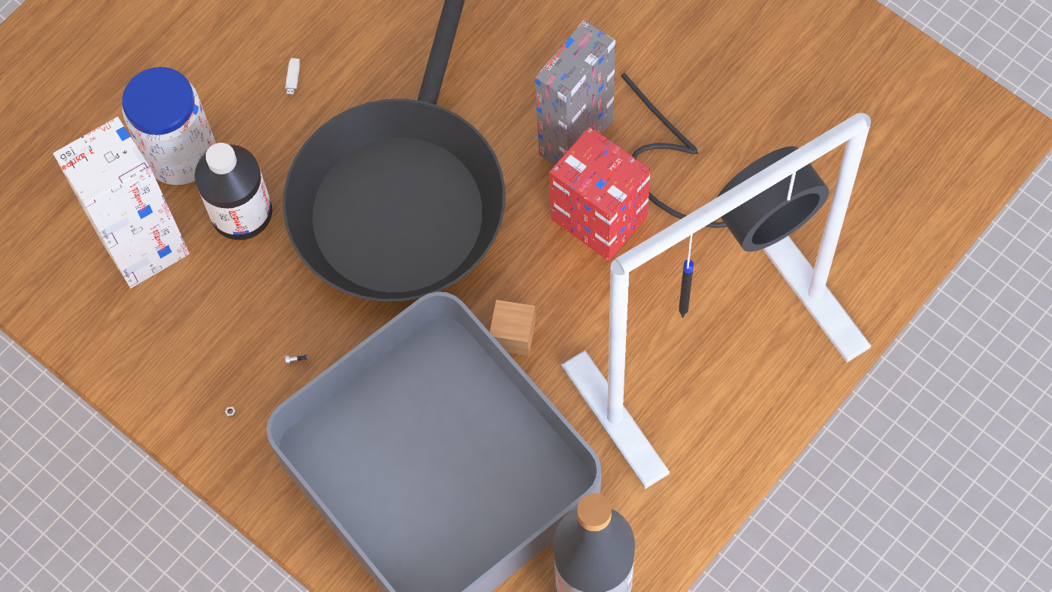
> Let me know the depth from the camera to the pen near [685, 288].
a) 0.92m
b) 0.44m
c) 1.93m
c
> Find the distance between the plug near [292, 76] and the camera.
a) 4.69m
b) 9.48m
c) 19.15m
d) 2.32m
d
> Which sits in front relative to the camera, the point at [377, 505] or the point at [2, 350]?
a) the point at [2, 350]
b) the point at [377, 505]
b
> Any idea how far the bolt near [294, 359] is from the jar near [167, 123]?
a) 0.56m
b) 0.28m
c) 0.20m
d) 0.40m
b
